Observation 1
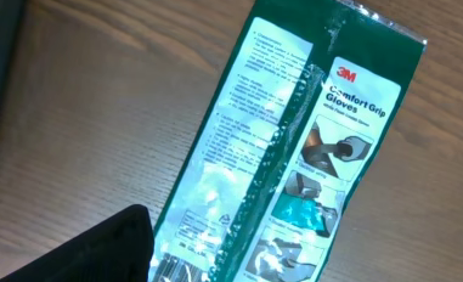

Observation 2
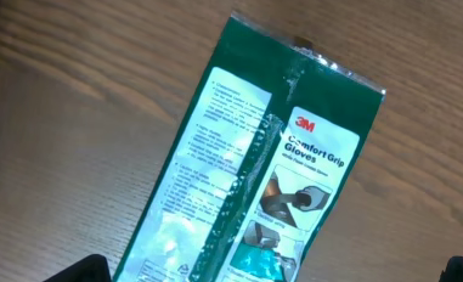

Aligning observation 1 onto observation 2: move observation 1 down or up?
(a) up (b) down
(b) down

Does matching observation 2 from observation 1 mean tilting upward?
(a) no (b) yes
(b) yes

